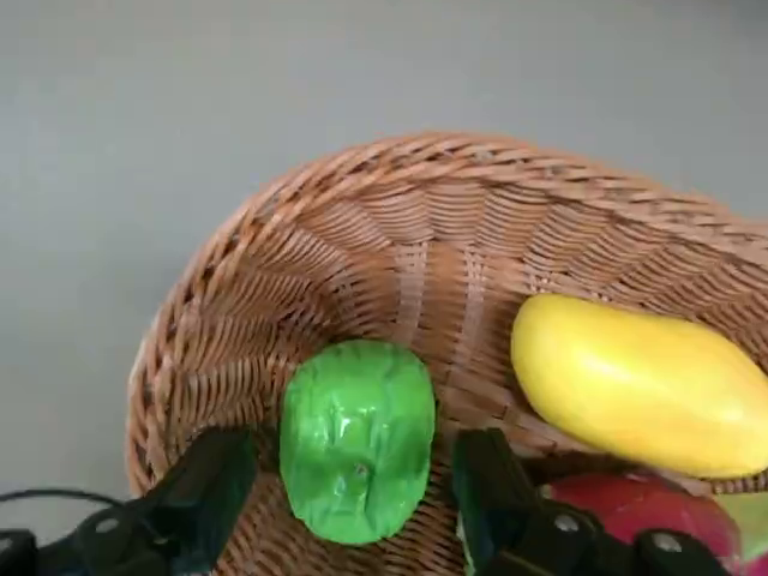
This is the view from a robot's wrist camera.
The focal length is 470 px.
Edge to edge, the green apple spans 5.7 cm.
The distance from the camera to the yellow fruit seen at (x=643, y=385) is 17.8 cm.
